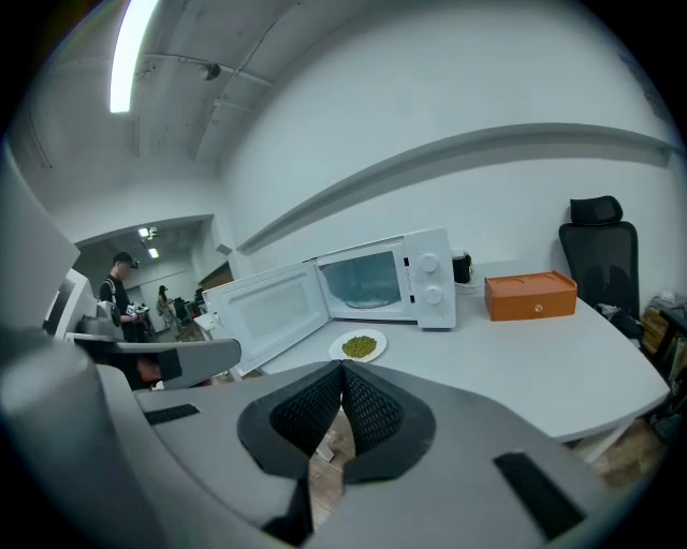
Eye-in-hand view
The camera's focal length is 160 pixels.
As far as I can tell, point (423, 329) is 40.6 centimeters from the camera.
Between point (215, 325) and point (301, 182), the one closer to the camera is point (215, 325).
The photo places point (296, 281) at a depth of 52.9 centimeters.
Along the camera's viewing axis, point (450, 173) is 78.3 centimeters out.
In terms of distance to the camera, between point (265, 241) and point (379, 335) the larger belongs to point (265, 241).
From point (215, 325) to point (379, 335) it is 43.8 centimeters.
